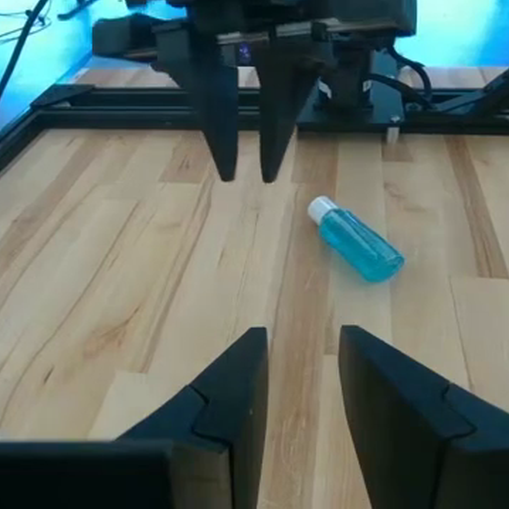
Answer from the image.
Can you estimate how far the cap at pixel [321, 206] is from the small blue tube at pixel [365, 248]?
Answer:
6.0cm
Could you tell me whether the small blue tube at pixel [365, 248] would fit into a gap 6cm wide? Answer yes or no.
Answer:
yes
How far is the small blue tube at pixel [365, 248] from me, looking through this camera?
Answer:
33.9cm
